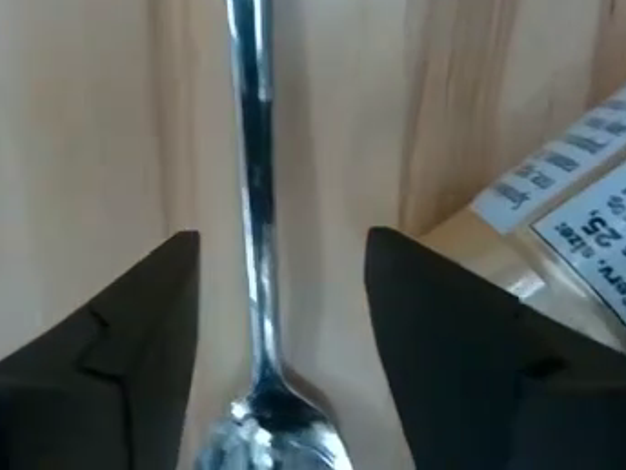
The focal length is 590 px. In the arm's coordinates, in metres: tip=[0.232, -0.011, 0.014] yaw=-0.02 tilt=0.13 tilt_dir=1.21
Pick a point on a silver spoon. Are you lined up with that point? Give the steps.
Silver spoon: at (252, 181)
Where the gripper would land: (271, 205)
Error right in the picture ≈ -0.005 m
Error up in the picture ≈ 0.006 m
Picture right, in the arm's axes = (cos(yaw), sin(yaw)) = (cos(-0.02), sin(-0.02)) = (1.000, -0.020)
Picture up, in the arm's axes = (-sin(yaw), cos(yaw)) = (0.020, 1.000)
Move = error right · picture right + error up · picture up = -0.005 · (1.000, -0.020) + 0.006 · (0.020, 1.000) = (-0.005, 0.006) m
Target = tip + move = (0.232, -0.011) + (-0.005, 0.006) = (0.227, -0.005) m
Distance to move = √((-0.005)² + 0.006²) = 0.008 m
Lined up (within 0.02 m)? 0.008 < 0.02, so yes
